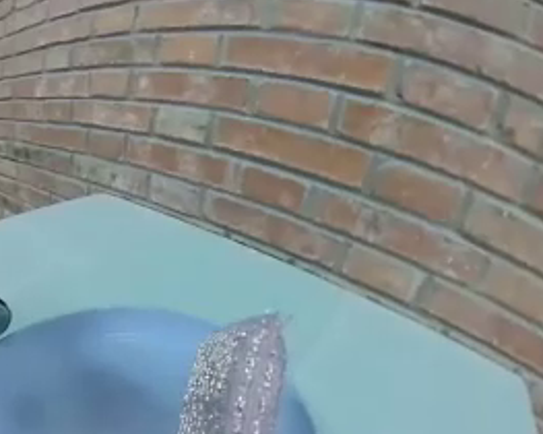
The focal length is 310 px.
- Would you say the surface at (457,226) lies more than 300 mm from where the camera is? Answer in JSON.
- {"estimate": true}
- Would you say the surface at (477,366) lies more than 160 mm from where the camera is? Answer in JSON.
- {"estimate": true}
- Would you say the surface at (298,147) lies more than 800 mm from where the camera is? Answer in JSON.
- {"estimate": false}
